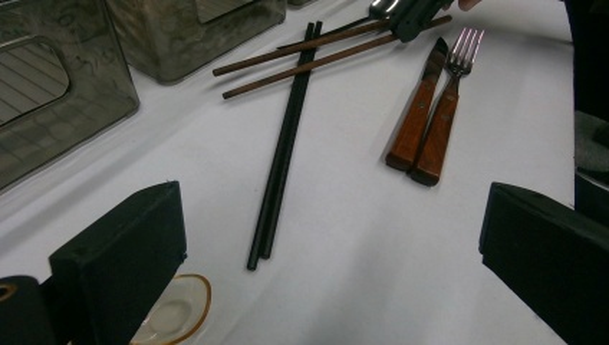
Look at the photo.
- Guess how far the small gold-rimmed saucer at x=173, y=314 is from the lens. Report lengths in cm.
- 12.8 cm
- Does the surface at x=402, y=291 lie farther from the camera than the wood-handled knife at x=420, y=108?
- No
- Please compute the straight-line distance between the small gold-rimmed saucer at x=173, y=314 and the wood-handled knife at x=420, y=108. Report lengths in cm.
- 19.4 cm
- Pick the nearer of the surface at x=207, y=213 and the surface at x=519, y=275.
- The surface at x=519, y=275
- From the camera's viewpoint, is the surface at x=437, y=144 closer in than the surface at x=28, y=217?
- No
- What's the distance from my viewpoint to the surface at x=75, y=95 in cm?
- 15.9 cm
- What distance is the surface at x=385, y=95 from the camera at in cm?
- 24.4 cm
